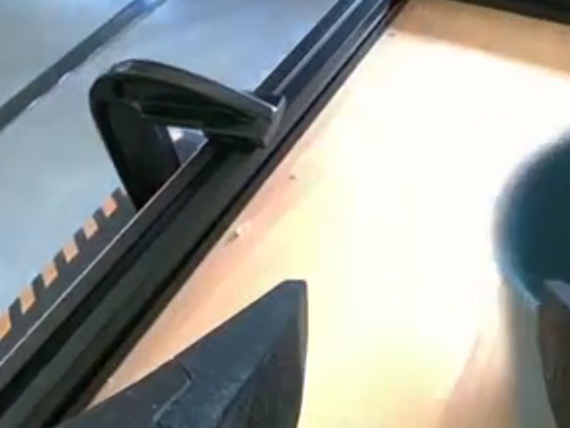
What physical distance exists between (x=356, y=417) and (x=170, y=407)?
0.134 metres

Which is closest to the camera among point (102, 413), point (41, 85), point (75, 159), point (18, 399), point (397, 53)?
point (102, 413)

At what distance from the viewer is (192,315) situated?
220mm

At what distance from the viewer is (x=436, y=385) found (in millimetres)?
191

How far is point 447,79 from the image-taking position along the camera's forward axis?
288 mm

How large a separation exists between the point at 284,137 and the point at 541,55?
0.443 feet

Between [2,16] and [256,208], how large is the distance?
6.967ft

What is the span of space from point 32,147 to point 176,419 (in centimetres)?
169.2

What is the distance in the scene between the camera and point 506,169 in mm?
246

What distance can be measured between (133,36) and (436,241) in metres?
1.861

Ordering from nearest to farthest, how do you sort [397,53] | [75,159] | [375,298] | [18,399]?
[18,399], [375,298], [397,53], [75,159]

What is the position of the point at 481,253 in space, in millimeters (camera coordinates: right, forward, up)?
(71, 222, -14)

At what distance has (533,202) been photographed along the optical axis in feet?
0.545

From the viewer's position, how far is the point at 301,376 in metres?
0.099

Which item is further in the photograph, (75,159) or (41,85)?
(41,85)

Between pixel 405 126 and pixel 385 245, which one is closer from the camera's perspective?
pixel 385 245

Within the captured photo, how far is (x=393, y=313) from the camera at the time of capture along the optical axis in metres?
0.210

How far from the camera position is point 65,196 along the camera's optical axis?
4.944 feet

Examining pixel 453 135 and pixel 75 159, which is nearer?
pixel 453 135

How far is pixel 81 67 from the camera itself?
184.7cm

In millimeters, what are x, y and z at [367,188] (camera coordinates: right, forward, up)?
(33, 248, 10)

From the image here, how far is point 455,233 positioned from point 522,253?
0.064 meters

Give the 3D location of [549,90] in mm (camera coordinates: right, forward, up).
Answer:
(121, 275, 56)
